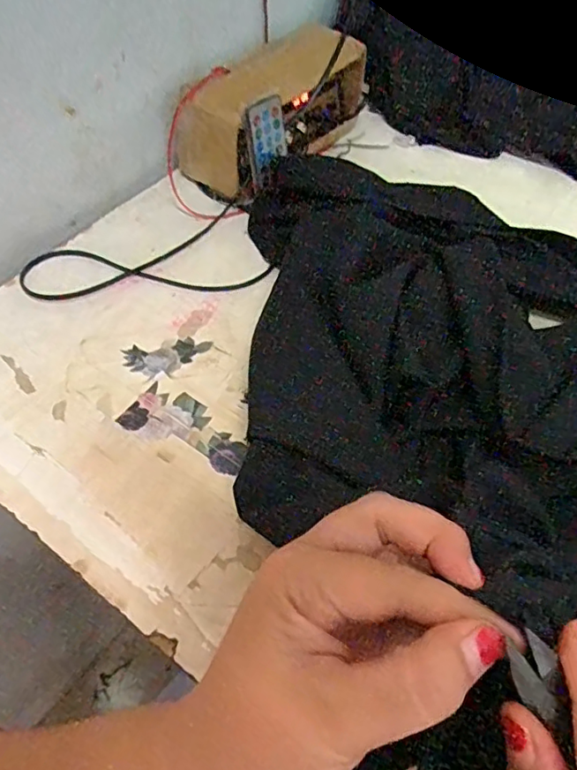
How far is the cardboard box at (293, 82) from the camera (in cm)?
51.6
